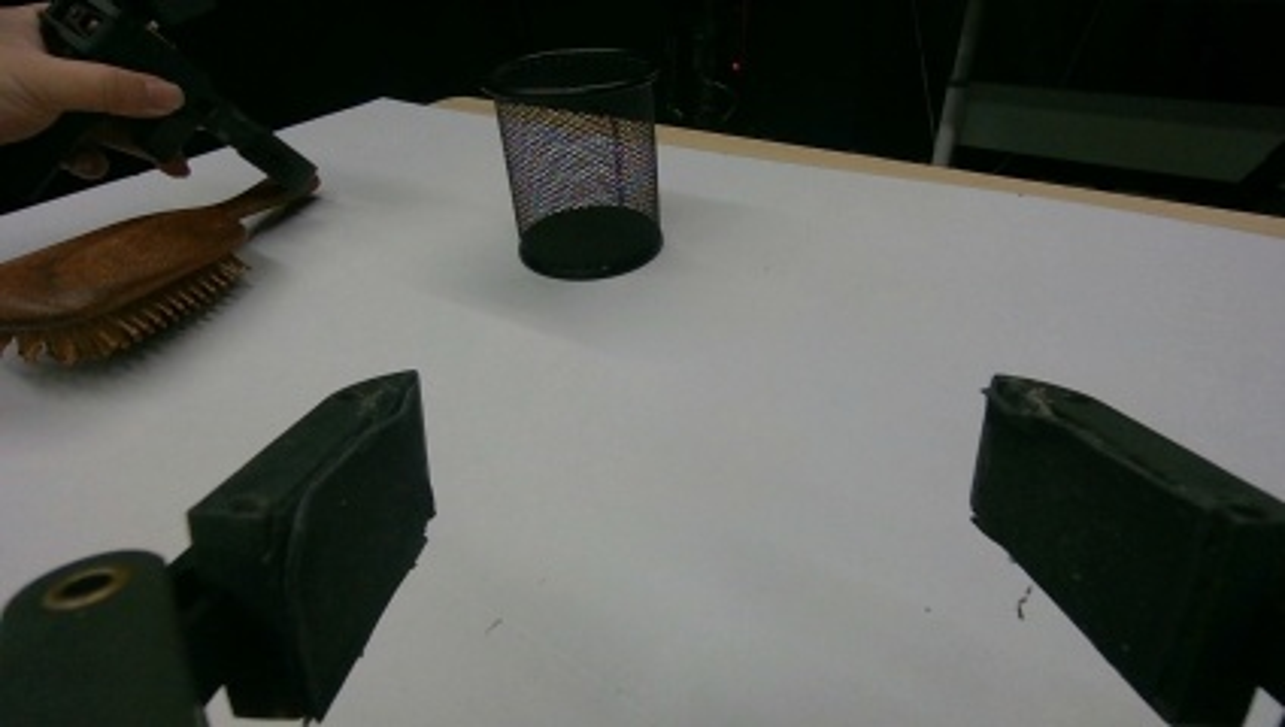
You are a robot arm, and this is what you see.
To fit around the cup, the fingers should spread 7.5 centimeters.
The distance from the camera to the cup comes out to 29.3 centimeters.
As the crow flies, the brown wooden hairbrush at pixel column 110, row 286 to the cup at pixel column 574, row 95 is 21.9 centimeters.
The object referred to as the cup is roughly 12.2 centimeters long.
